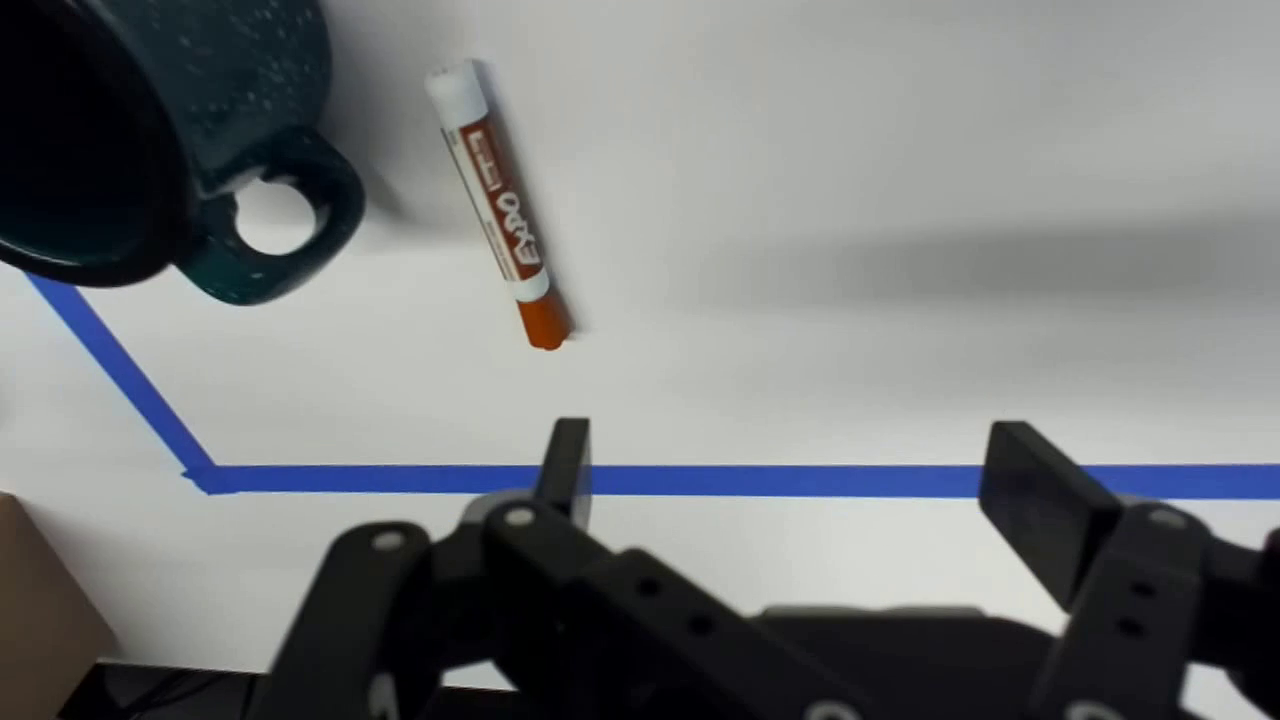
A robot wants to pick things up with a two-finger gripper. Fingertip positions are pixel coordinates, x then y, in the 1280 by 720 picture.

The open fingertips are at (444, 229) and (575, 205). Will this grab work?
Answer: Yes

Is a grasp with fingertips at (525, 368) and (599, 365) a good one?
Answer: No

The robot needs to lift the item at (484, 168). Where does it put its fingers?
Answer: [[467, 229], [554, 216]]

